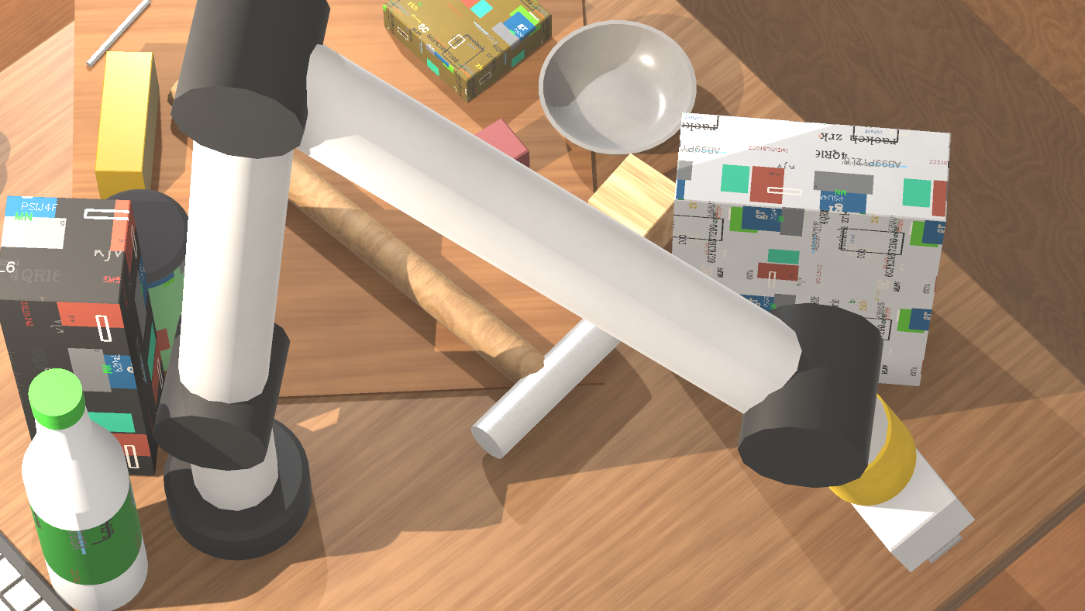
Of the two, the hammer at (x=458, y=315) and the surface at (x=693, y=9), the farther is the surface at (x=693, y=9).
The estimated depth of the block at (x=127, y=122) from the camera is 253 centimeters.
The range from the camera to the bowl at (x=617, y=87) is 259 centimeters.
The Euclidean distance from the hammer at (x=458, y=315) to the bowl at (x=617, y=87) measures 21 centimeters.
